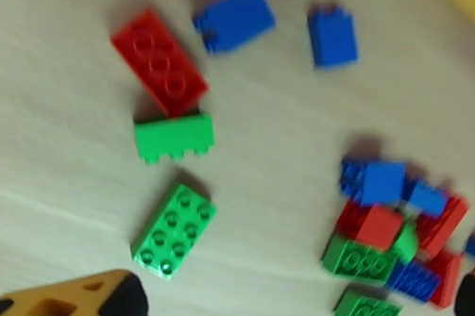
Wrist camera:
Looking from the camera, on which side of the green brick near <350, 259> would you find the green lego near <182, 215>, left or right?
left
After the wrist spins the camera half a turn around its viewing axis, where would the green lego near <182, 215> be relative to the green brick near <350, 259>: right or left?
right
